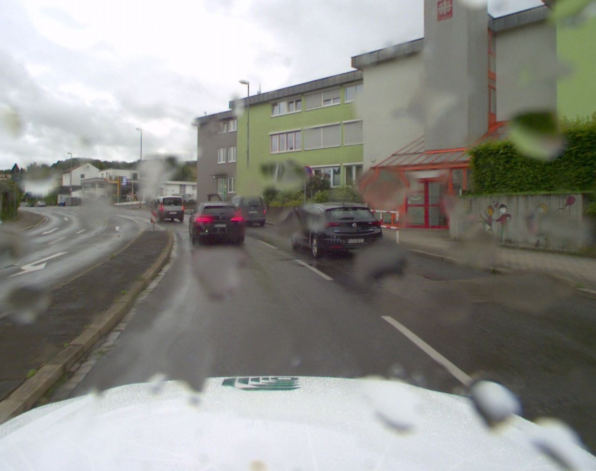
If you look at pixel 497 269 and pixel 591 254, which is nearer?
pixel 497 269

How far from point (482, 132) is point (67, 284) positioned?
21552 mm

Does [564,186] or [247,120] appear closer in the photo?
[564,186]

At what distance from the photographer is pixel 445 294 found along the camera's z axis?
7598mm

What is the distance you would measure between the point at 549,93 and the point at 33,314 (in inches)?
1019

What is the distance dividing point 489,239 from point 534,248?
80.8 inches

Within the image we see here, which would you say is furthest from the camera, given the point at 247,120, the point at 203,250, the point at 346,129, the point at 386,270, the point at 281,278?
the point at 247,120

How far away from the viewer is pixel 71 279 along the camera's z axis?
923 cm

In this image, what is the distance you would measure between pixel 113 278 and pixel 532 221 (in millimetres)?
10794

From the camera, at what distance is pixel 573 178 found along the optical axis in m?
13.0

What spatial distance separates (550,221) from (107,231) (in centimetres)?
1950

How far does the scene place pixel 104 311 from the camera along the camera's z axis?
590 cm

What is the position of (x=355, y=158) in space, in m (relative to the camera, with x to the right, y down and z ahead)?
(4.16, -5.79, 35.35)

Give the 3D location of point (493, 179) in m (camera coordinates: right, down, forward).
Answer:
(6.24, -1.84, 15.75)

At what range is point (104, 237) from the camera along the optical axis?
19.5 meters

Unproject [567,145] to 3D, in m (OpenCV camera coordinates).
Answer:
(7.04, -2.39, 12.98)

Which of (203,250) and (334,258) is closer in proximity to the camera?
(334,258)

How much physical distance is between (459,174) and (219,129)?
33.7 m

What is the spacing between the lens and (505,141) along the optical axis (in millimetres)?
14945

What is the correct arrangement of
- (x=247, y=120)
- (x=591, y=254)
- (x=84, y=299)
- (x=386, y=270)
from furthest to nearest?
1. (x=247, y=120)
2. (x=591, y=254)
3. (x=386, y=270)
4. (x=84, y=299)

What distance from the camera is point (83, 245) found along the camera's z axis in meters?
16.5

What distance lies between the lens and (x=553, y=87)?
24.3 m

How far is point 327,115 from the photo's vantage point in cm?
3695
